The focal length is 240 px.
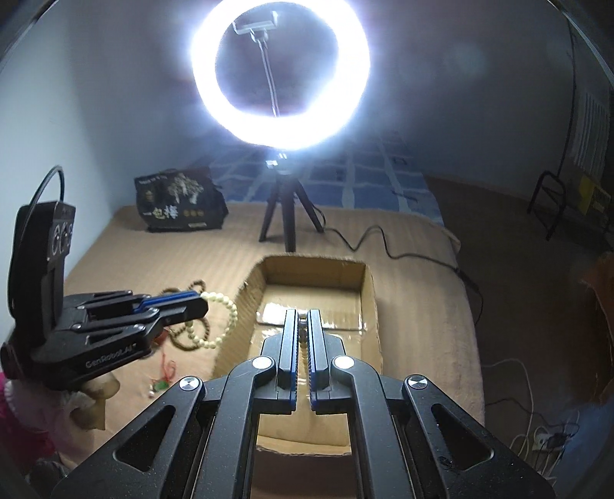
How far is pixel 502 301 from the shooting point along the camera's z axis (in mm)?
675

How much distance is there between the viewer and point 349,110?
0.804ft

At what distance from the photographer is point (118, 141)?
21.74 inches

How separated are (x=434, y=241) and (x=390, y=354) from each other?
0.29 m

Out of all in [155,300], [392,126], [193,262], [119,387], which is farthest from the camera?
[392,126]

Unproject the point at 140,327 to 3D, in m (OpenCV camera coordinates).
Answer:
(-0.099, 0.044, 0.115)

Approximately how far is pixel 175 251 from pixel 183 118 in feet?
2.48

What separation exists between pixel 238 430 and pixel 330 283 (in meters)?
0.33

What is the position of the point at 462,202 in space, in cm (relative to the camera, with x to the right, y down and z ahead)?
(100.0, -33.1, 120.4)

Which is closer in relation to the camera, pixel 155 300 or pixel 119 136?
pixel 155 300

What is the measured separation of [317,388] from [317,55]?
1.039 ft

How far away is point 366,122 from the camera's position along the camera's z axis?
1.28m

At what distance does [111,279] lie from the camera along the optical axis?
0.42 m

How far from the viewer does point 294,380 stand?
7.4 centimetres

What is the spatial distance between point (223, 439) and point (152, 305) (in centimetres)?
14.1

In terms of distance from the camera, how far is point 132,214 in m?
0.61

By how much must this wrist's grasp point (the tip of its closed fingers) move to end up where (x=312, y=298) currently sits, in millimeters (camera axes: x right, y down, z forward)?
(14, 32, 234)

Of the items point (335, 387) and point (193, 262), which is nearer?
point (335, 387)

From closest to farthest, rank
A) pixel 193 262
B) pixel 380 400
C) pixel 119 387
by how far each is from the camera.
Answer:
pixel 380 400 < pixel 119 387 < pixel 193 262

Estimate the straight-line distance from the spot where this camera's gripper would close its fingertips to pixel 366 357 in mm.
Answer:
183

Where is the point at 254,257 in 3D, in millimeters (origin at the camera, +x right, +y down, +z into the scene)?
(-92, 4, 451)

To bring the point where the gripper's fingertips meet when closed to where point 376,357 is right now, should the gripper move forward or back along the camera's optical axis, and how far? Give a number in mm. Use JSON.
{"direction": "forward", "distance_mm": 107}

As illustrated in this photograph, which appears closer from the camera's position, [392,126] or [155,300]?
[155,300]

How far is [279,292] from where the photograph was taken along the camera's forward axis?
0.38 m

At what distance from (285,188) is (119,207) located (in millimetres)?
671

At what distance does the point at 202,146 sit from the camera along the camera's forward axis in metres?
1.03

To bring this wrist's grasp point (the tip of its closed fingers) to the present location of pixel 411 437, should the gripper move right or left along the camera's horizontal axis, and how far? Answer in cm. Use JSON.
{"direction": "right", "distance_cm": 3.2}
